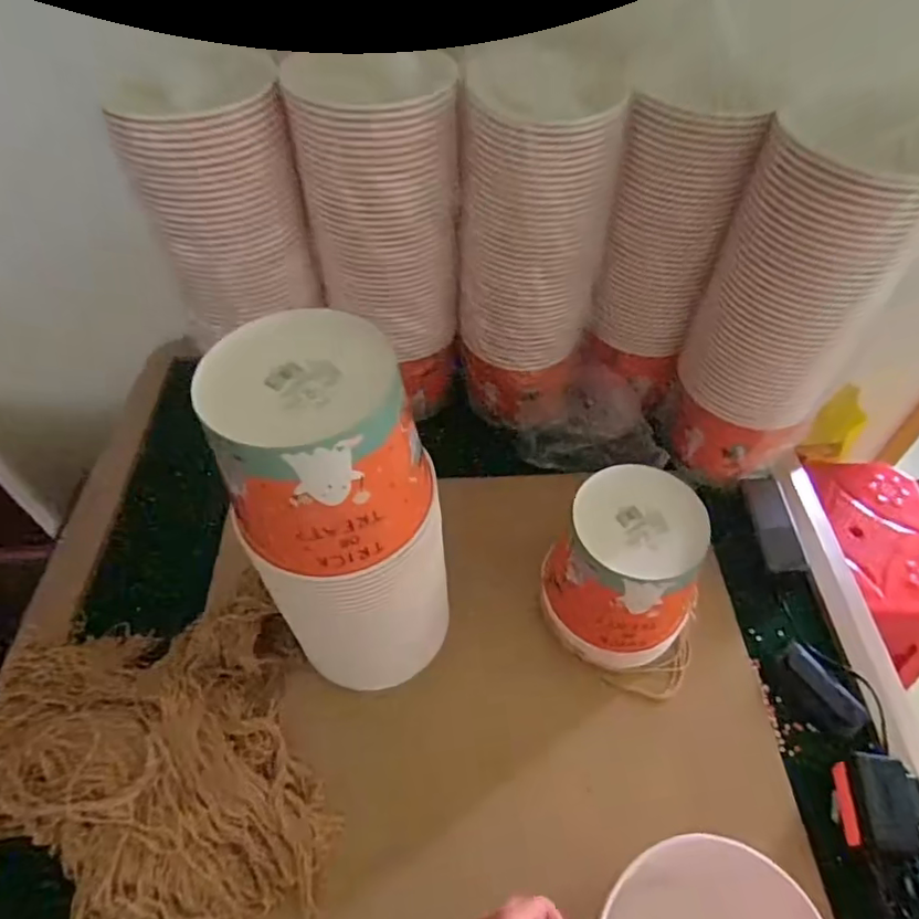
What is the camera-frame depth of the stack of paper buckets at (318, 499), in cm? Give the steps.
Opposite edges: (270, 314), (399, 683)
Physical size across the line of sight ≈ 33.5 cm
Size in pixels = √((399 - 270)² + (683 - 314)²) = 391 px
Focal length ≈ 630 px
Depth = focal length · physical size / size in pixels = 630 · 33.5 / 391 = 54.0 cm
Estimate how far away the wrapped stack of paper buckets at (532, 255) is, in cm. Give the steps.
Opposite edges: (518, 41), (513, 425)
Physical size across the line of sight ≈ 44.5 cm
Size in pixels = √((518 - 513)² + (425 - 41)²) = 384 px
Depth = focal length · physical size / size in pixels = 630 · 44.5 / 384 = 73.0 cm
